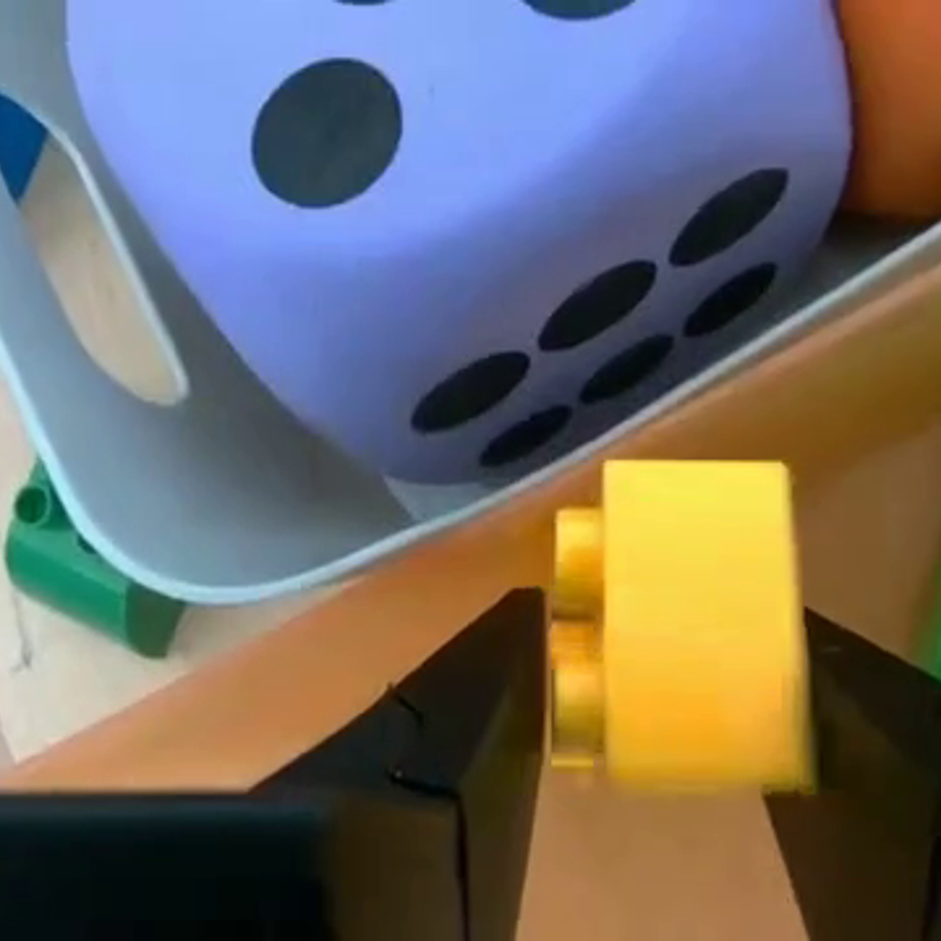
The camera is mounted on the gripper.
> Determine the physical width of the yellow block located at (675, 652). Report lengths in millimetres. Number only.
25
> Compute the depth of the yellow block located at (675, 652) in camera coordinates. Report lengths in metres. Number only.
0.077
